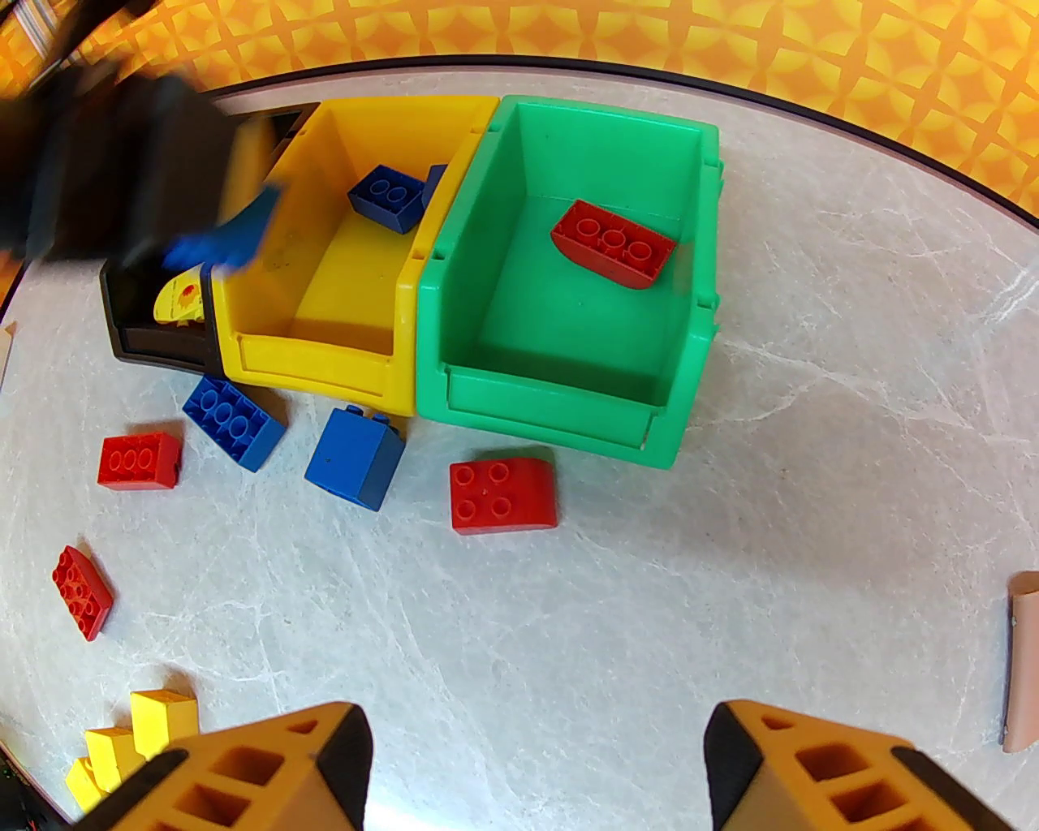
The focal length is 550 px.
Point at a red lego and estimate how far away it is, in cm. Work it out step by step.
Location: (503, 494)
Endpoints: (450, 499), (554, 491)
Size in pixels = sqrt((554 - 450)^2 + (499 - 491)^2) = 104 px
Physical size ≈ 4.9 cm
Depth = focal length * physical size / size in pixels = 550 * 4.9 / 104 = 25.9 cm
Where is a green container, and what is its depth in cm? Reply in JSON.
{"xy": [536, 347], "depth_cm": 28.8}
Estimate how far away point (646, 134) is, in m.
0.252
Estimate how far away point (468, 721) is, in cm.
23.6
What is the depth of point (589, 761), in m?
0.225
